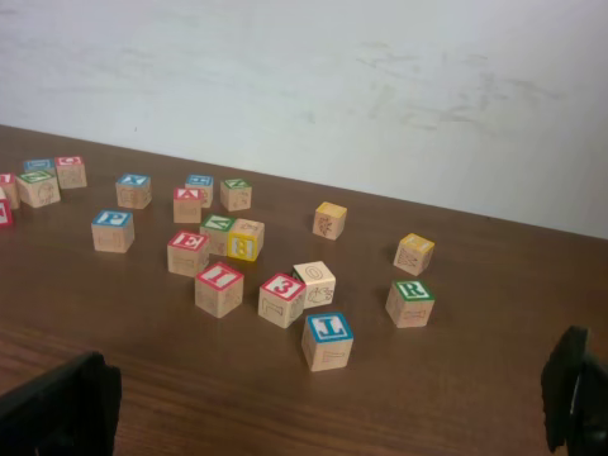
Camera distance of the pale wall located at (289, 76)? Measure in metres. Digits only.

0.565

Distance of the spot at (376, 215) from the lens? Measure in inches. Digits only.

22.3

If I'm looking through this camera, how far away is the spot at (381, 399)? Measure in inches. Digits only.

11.9

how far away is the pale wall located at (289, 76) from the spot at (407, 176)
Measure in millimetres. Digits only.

222

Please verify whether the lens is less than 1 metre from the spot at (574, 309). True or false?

True

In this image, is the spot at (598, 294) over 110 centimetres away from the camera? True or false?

False

